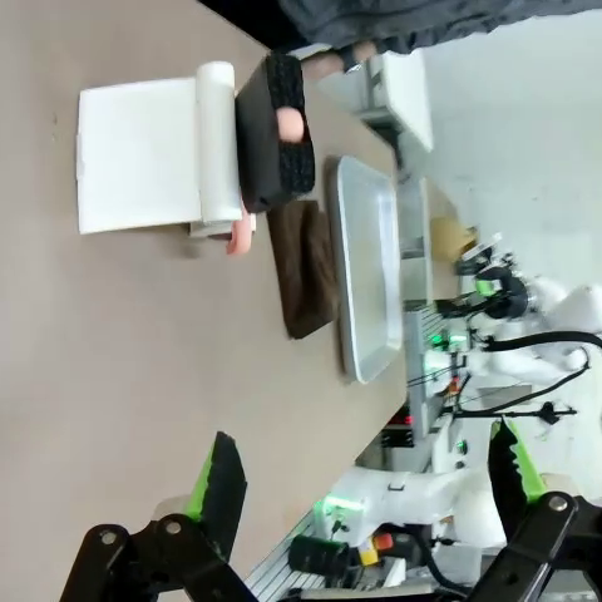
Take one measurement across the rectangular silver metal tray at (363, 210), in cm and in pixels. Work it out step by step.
Physical size ≈ 37.3 cm
Opposite edges: (359, 161), (374, 377)
Size in pixels = sqrt((374 - 359)^2 + (377 - 161)^2) = 217 px
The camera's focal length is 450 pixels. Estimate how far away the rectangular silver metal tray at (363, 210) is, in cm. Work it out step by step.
Depth = focal length * physical size / size in pixels = 450 * 37.3 / 217 = 77.4 cm
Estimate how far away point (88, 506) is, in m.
0.261
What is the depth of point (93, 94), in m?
0.257
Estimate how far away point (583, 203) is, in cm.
358.2
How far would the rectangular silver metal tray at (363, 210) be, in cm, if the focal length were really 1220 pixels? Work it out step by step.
Depth = focal length * physical size / size in pixels = 1220 * 37.3 / 217 = 209.7 cm
